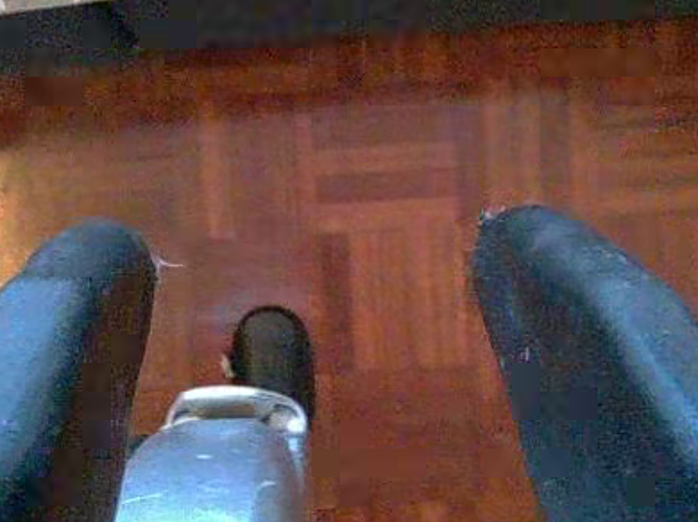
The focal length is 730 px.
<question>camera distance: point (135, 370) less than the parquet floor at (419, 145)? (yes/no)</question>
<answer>Yes.</answer>
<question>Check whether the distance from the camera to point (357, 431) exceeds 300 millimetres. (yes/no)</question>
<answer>Yes.</answer>
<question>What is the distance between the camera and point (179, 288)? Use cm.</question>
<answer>67.7 centimetres.</answer>
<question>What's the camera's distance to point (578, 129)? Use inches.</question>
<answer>26.4 inches.</answer>
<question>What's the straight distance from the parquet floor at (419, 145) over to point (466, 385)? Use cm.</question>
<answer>23.1 centimetres.</answer>
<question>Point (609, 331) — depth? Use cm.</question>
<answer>6.7 centimetres.</answer>
